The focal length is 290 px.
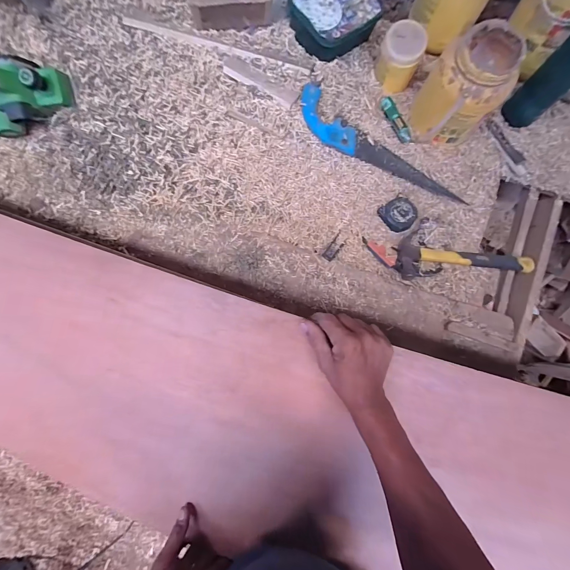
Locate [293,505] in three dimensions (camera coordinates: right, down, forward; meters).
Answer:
(0.015, 0.379, 0.501)

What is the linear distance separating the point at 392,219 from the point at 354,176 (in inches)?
5.36

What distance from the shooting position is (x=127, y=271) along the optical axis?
46.7cm

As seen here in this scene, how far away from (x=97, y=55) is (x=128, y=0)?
0.500 feet

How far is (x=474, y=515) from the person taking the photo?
52.0cm

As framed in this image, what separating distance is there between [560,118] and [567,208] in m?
0.244

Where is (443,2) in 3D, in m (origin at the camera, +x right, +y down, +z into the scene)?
(0.370, -0.662, 0.680)

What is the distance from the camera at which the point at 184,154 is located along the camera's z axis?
69.4 cm

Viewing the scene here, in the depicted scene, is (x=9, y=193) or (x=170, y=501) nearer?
(x=170, y=501)

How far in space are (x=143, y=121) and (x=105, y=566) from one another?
171.0cm

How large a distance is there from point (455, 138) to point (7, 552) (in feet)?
7.078

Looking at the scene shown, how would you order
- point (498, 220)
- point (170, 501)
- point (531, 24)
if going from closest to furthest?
point (170, 501) → point (531, 24) → point (498, 220)

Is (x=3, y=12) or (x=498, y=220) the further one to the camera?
(x=498, y=220)

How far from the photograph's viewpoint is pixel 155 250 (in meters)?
0.692

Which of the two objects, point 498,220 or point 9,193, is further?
point 498,220

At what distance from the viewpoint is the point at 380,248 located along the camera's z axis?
2.285 feet

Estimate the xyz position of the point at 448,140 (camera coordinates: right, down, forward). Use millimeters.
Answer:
(391, -346, 697)

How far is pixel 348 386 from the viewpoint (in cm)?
38.6

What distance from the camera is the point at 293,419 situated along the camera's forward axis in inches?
18.75

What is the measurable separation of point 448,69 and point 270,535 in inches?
36.89

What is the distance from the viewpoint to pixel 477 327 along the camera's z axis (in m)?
0.674

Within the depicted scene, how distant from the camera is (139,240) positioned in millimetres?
694

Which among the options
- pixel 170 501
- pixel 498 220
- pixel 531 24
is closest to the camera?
pixel 170 501
